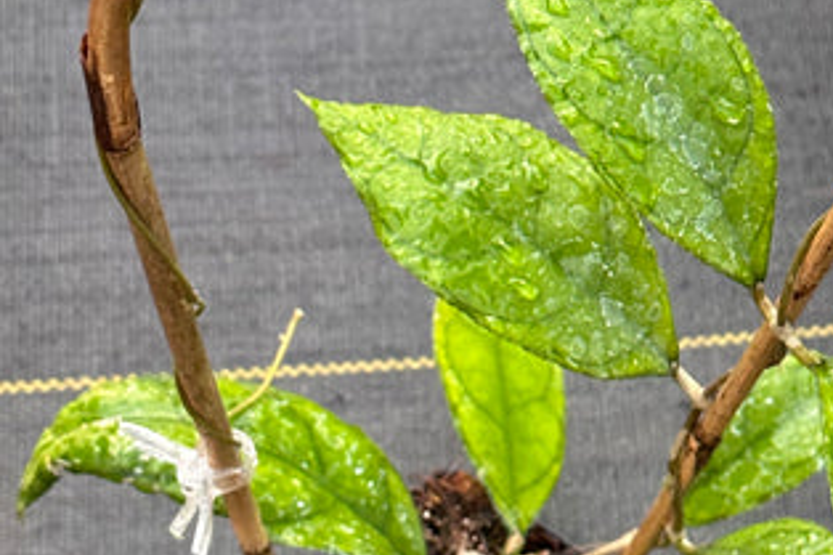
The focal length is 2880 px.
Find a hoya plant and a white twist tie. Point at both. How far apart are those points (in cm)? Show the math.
Hoya plant: pixel (603, 274), depth ≈ 69.5 cm
White twist tie: pixel (194, 481), depth ≈ 73.0 cm
Offset in the image plane ≈ 11.7 cm
Depth offset = 73.0 - 69.5 = 3.5 cm
Straight-line distance = √(offset in the image plane² + depth offset²) = √(11.7² + 3.5²) = 12.2 cm
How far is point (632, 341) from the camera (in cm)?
69.6
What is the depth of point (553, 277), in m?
0.689
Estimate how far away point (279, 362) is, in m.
1.009
